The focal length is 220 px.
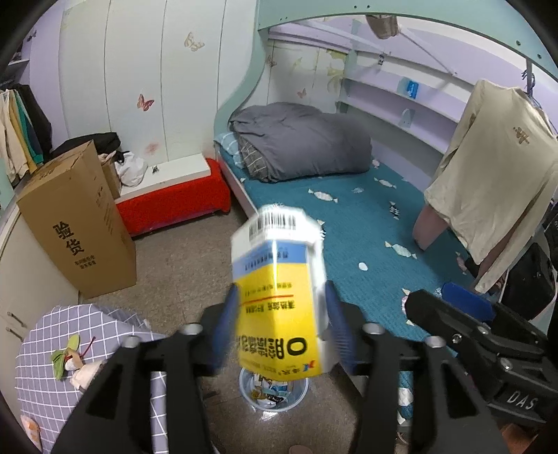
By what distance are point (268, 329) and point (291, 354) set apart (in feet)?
0.057

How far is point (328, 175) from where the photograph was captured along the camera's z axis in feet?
4.341

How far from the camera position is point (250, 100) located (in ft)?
4.539

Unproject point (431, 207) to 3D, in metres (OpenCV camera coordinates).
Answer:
(0.556, -0.097, 0.645)

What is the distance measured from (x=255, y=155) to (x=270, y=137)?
0.442ft

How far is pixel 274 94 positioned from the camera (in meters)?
1.433

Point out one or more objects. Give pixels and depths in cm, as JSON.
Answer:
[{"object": "waste bin", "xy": [274, 396], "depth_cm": 75.2}, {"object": "yellow carton", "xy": [279, 307], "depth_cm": 10.2}]

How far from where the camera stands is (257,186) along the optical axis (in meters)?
1.152

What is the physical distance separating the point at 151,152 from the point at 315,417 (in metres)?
1.902

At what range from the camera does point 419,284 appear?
2.528 ft

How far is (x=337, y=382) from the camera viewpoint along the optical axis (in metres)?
0.836

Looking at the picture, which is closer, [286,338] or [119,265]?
[286,338]

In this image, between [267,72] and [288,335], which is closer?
[288,335]

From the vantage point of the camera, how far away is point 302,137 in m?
1.122

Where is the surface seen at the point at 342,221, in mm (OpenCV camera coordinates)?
(299, -60, 1015)

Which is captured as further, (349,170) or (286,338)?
(349,170)

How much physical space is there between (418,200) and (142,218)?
6.132ft

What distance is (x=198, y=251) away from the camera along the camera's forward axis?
133.6 cm
